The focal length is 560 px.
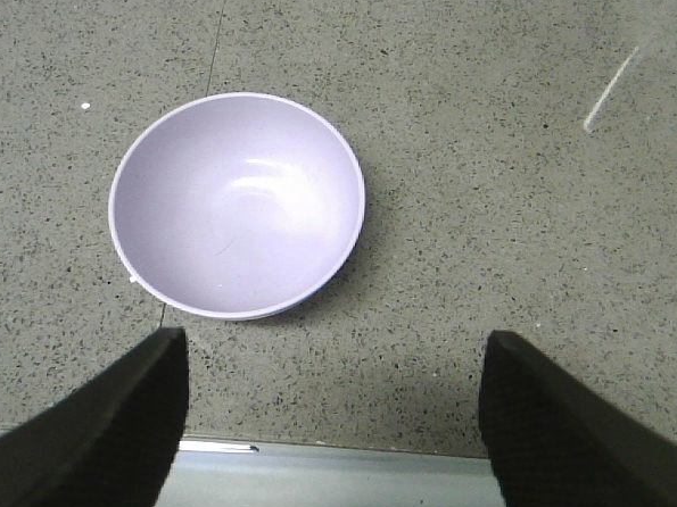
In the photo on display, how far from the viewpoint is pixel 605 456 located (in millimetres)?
75

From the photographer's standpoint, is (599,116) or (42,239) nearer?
(42,239)

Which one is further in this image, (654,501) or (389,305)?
(389,305)

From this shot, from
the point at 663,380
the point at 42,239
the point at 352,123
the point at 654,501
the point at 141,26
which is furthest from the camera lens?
the point at 141,26

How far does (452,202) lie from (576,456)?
0.294 meters

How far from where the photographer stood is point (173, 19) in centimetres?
42.0

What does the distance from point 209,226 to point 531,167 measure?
0.704 feet

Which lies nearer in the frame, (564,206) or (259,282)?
(259,282)

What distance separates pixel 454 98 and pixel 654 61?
155 mm

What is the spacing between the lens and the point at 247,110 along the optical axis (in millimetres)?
327

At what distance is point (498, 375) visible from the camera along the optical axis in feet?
0.361

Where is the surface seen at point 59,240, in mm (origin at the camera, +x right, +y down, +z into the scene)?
(-172, -8, 351)

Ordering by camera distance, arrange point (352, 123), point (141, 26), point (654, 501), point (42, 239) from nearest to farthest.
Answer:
1. point (654, 501)
2. point (42, 239)
3. point (352, 123)
4. point (141, 26)

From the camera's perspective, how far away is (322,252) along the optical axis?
318 millimetres

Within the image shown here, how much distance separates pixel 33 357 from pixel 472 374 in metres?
0.249

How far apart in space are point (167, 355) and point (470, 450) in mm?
248

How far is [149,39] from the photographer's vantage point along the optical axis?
41.3cm

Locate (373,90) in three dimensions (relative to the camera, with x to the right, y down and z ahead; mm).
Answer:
(25, -117, 398)

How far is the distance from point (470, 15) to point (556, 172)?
0.479 ft

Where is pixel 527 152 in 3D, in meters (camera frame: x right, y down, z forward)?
(0.128, -0.069, 0.382)

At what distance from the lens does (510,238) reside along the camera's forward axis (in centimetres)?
35.7

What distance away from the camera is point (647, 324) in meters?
0.337

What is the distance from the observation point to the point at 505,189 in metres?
0.370
